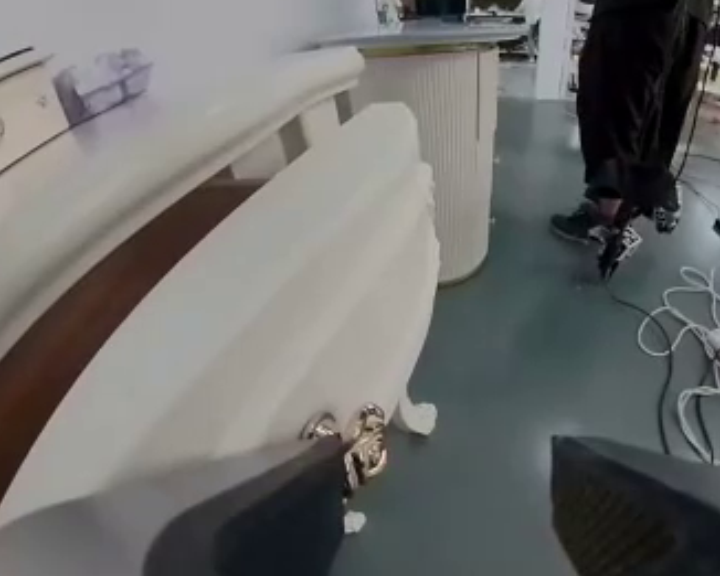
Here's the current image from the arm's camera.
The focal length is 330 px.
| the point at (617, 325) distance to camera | 81.9 cm. |
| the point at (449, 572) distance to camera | 51.8 cm. |
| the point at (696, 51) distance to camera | 48.2 cm. |
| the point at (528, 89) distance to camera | 314.7 cm. |
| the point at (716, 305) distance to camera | 74.4 cm. |
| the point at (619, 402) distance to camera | 65.4 cm. |
